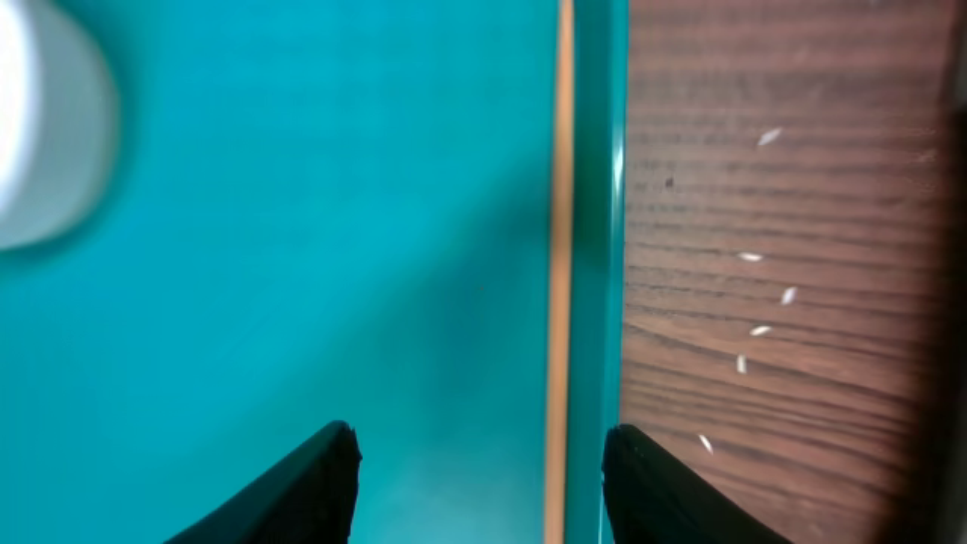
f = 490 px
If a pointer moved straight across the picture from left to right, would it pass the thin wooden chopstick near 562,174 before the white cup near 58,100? no
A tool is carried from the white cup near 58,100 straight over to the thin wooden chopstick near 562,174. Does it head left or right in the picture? right
